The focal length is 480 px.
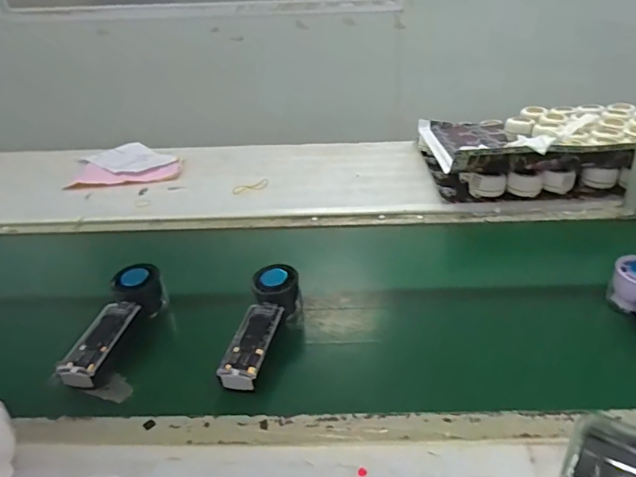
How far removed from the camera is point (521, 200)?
0.87 metres

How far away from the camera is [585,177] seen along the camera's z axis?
0.87 metres

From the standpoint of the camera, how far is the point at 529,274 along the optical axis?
88.6cm

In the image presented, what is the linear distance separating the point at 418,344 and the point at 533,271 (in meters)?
0.39

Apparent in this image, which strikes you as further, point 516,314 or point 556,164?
point 556,164

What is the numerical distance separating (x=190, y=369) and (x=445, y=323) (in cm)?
35.7

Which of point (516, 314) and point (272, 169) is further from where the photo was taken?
point (272, 169)

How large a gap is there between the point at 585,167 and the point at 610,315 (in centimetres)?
38.7

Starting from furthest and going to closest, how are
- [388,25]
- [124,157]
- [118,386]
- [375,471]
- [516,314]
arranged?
[388,25]
[124,157]
[516,314]
[118,386]
[375,471]

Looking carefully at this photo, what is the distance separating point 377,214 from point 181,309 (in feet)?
1.23

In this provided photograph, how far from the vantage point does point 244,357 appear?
52.4cm

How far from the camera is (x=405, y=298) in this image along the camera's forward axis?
652 mm

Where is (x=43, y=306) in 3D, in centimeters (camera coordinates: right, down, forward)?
(-42.7, 10.7, 79.6)

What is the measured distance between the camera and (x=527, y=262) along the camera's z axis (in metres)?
0.88

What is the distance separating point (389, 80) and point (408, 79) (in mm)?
83

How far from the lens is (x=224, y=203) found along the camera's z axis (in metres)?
0.99

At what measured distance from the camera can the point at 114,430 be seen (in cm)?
47.9

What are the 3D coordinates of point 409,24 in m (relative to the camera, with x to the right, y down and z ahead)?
(0.383, -0.887, 1.973)

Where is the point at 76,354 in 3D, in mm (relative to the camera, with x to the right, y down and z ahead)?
(-263, 127, 554)

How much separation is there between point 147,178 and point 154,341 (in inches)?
22.62

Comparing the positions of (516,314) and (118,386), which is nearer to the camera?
(118,386)

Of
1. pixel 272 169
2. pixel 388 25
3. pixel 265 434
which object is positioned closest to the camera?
pixel 265 434

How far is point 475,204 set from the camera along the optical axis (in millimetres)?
863
